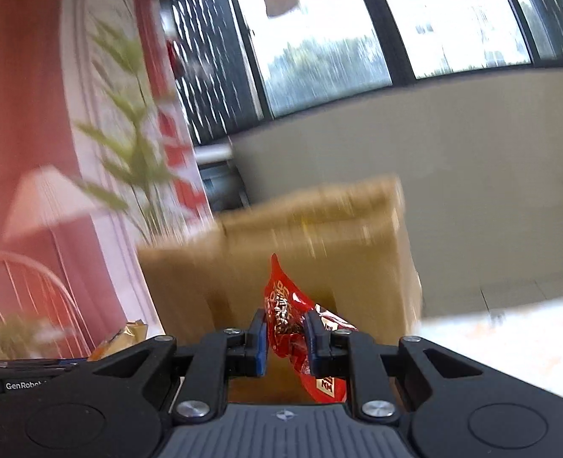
**Question:** How much distance separates the camera from the surface at (x=524, y=91)? (in centimetres) Roughly is fine.
**Answer:** Looks like 99 cm.

**Question:** How much distance separates the camera from the surface at (x=353, y=395)? (in centimetres) Roughly is fine.
**Answer:** Looks like 6 cm.

**Question:** How much distance separates the camera from the surface at (x=551, y=229)? (in centimetres) Roughly is fine.
**Answer:** Looks like 108 cm.

